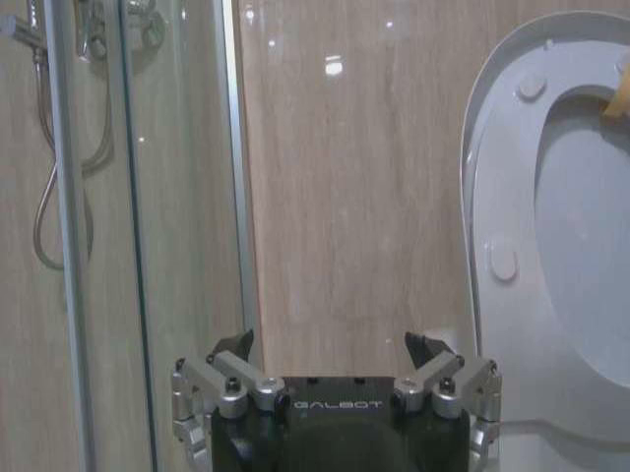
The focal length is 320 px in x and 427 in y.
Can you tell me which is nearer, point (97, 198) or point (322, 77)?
point (97, 198)

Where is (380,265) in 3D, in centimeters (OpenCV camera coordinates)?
(13.5, 3.3, 68.5)

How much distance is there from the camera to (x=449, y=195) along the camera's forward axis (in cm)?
68.8

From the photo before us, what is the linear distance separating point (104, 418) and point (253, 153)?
1.612ft

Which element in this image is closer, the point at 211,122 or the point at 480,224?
the point at 480,224

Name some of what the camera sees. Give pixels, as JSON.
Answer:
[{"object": "seat ring", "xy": [507, 226]}]

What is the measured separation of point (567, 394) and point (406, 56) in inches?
22.54

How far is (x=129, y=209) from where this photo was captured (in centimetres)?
35.8

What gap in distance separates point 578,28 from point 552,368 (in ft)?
1.320

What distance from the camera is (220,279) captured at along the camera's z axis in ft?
2.031

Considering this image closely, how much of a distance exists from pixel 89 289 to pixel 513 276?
0.472 metres

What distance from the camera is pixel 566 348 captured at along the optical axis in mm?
366

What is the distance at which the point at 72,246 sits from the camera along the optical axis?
1.006 feet

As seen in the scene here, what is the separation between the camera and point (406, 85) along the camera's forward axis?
2.316 feet

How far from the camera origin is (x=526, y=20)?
0.694 metres

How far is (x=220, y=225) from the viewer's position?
0.634m

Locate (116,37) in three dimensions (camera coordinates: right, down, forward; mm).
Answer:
(-231, -180, 364)

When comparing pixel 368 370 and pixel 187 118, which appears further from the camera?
pixel 368 370
